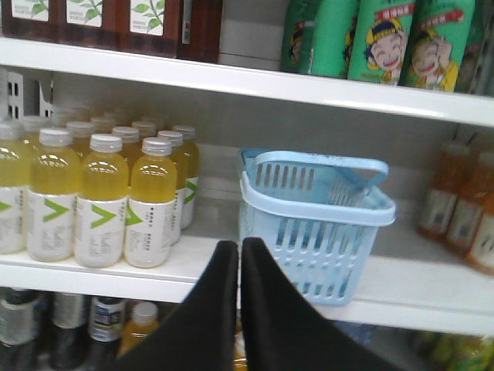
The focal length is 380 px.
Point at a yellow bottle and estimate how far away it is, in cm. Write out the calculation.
Location: (54, 187)
Endpoints: (49, 260), (58, 129)
Size in pixels = √((58 - 49)² + (260 - 129)²) = 131 px
Physical size ≈ 18.0 cm
Depth = focal length × physical size / size in pixels = 380 × 18.0 / 131 = 52.2 cm
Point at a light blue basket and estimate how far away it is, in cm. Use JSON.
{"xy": [316, 212], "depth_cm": 45.6}
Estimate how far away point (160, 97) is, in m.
0.82
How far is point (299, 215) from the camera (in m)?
0.46
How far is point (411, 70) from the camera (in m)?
0.54
